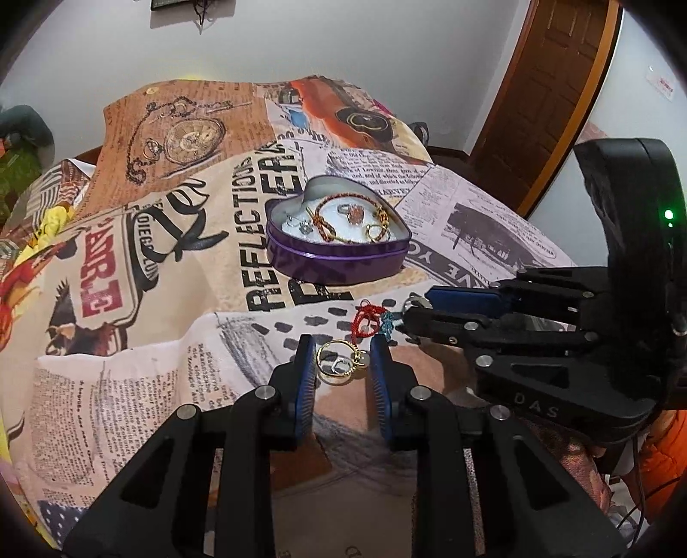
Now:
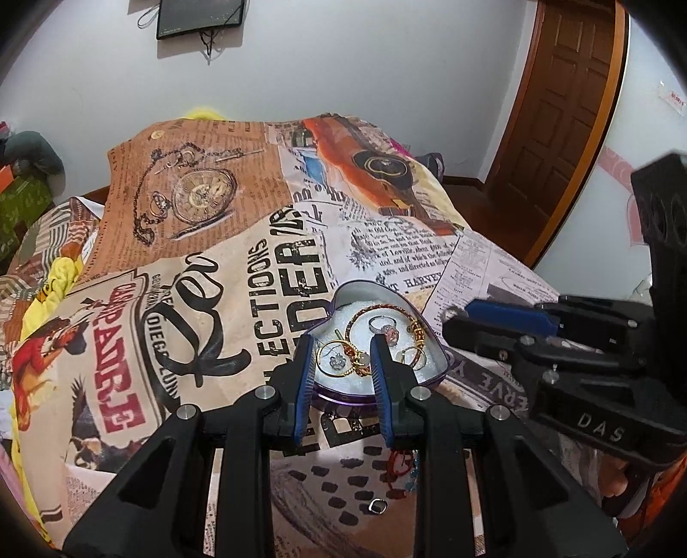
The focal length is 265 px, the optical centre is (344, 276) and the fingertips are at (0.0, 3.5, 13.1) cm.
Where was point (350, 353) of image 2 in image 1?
[318, 223]
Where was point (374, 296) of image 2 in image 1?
[343, 188]
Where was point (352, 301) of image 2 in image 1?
[323, 194]
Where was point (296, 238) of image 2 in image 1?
[277, 154]
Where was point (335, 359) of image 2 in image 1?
[303, 227]
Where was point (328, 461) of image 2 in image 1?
[292, 317]
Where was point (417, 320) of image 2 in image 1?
[382, 205]
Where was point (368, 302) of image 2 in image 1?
[337, 191]
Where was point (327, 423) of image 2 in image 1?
[294, 286]
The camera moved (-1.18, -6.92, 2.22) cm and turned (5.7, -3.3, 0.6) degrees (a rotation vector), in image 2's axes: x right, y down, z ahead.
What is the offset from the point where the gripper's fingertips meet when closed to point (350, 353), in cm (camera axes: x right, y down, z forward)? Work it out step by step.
Match in image 1: (318, 223)
Lens distortion: small
With the camera's turn undone = (318, 223) rotated by (-5.7, 3.3, -0.6) degrees = (333, 250)
Shift in y = 250 - 353 = -103 px
Pixels from centre = 250 - 276 = -26 px
Depth = (focal length * move down - pixels from centre * move ahead) / shift = (265 * (-6.92) - (-26) * 2.22) / (-103) = (-1833.8 - (-57.72)) / (-103) = -1776.08 / (-103) = 17.2 cm
Right of the camera: about 0.4 cm
Down from the camera: about 5.2 cm
From the fingertips = (right, down, depth) - fingertips = (0.4, 5.2, 17.2) - (0.0, 3.5, 13.1) = (0.4, 1.7, 4.1) cm
Between the fingers? no
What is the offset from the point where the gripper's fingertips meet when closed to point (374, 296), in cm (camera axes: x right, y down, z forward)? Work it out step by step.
Match in image 1: (343, 188)
Lens distortion: small
With the camera's turn undone = (343, 188) rotated by (-5.7, 3.3, -0.6) degrees = (357, 216)
Shift in y = 216 - 296 = -80 px
Pixels from centre = 216 - 276 = -60 px
Depth = (focal length * move down - pixels from centre * move ahead) / shift = (265 * (-6.92) - (-60) * 2.22) / (-80) = (-1833.8 - (-133.2)) / (-80) = -1700.6 / (-80) = 21.3 cm
Right of the camera = (x - centre x) * depth / focal length = (374 - 344) * 21.3 / 265 = 2.4 cm
Down from the camera = (y - centre y) * depth / focal length = (296 - 276) * 21.3 / 265 = 1.6 cm
From the fingertips = (right, down, depth) - fingertips = (2.4, 1.6, 21.3) - (0.0, 3.5, 13.1) = (2.4, -1.9, 8.2) cm
Between the fingers? no
